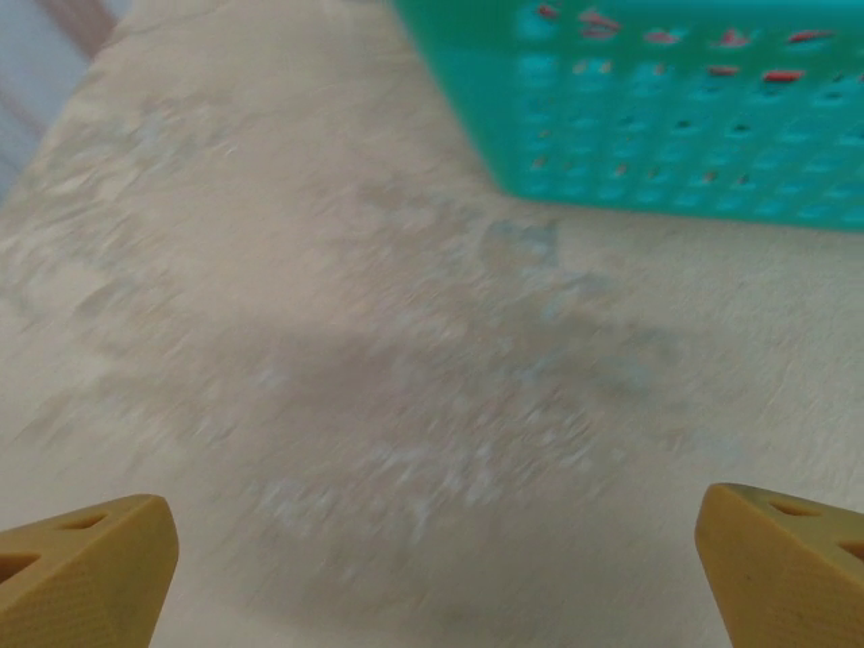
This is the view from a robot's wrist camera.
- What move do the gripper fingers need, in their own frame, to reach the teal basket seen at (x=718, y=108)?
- I'd say 0.057 meters right, 0.064 meters up and 0.044 meters forward.
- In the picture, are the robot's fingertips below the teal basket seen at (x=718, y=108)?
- Yes.
